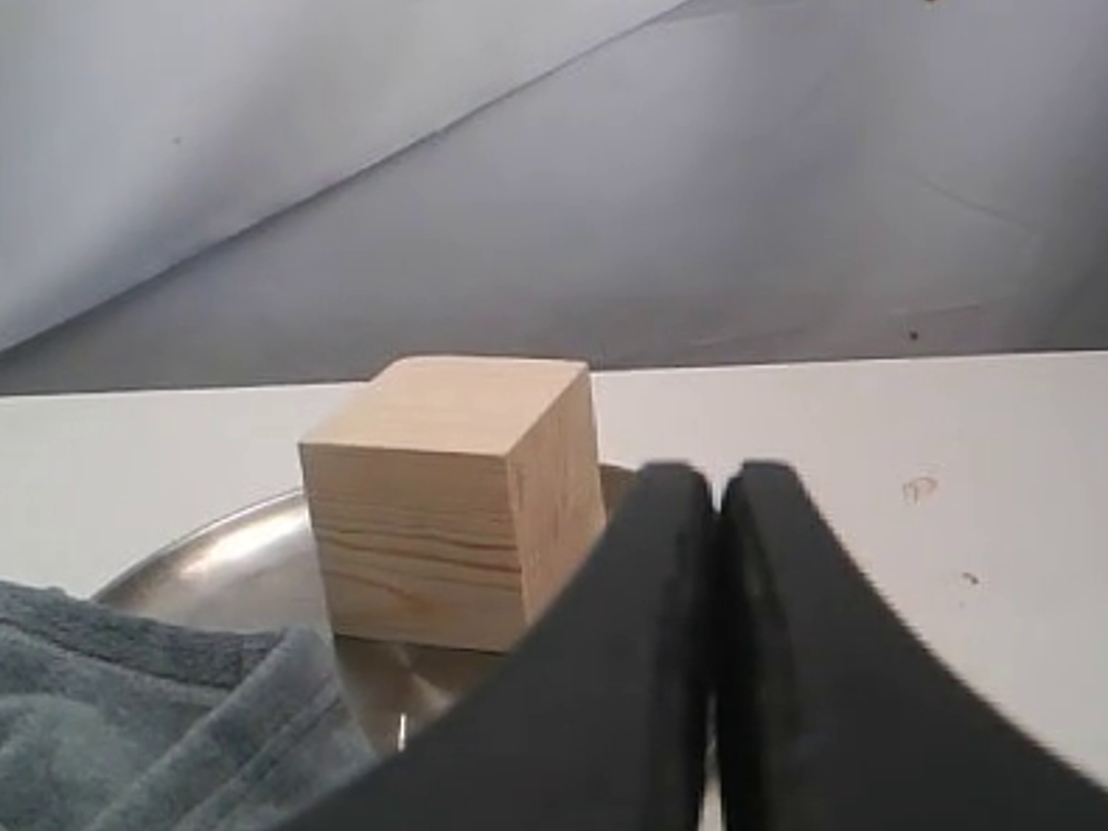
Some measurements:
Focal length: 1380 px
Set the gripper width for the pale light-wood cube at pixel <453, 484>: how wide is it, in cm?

Just about 11.5 centimeters.

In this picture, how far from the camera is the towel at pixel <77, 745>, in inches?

The camera is 16.7 inches from the towel at pixel <77, 745>.

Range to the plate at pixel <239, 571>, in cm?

56.2 centimeters from the camera.

